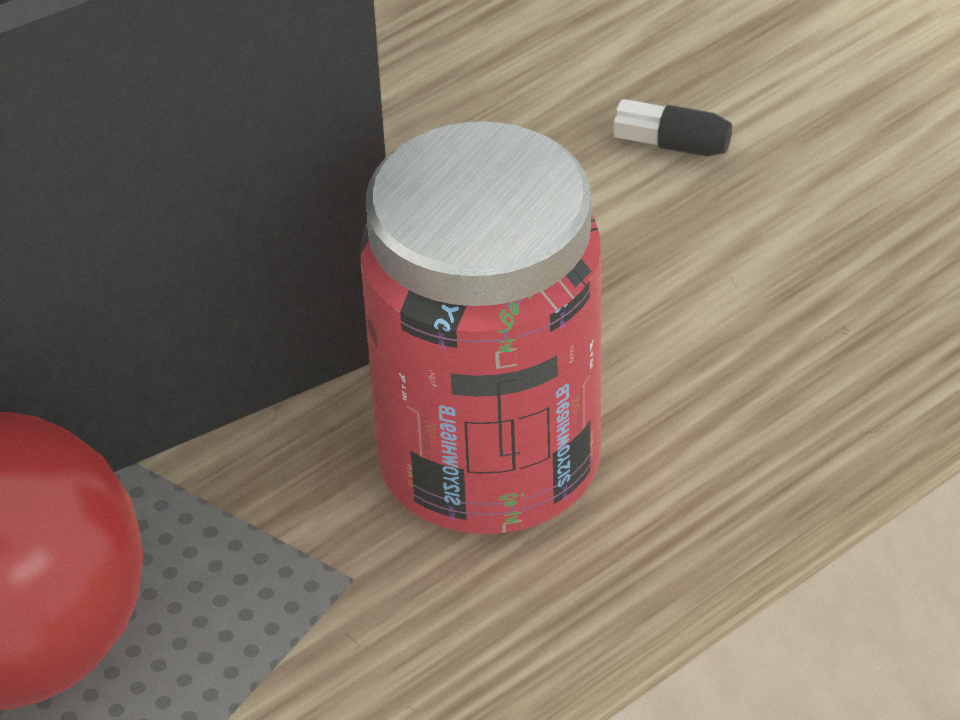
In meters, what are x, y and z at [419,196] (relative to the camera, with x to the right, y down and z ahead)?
(-0.016, -0.044, 0.754)

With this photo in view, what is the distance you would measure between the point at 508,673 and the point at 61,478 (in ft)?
0.444

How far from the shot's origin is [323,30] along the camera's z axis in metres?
0.762

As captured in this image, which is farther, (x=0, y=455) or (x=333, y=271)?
(x=333, y=271)

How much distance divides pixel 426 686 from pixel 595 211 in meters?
0.195

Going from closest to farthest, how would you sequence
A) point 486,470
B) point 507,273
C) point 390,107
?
point 507,273
point 486,470
point 390,107

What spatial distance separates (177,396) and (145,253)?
5.9 centimetres

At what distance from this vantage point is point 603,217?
0.904 meters

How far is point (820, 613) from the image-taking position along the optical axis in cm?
153.1

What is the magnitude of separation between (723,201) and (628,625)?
17.5 cm

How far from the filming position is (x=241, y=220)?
79.3 cm

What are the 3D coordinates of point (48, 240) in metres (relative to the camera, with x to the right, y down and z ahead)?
(-0.116, -0.032, 0.760)

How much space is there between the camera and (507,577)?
803 millimetres

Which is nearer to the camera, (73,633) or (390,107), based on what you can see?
(73,633)

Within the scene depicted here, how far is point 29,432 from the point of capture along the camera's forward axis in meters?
0.749

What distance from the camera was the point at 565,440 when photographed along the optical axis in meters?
0.791

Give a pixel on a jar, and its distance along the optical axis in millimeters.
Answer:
[483,326], 747 millimeters

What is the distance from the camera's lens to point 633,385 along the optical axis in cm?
85.3
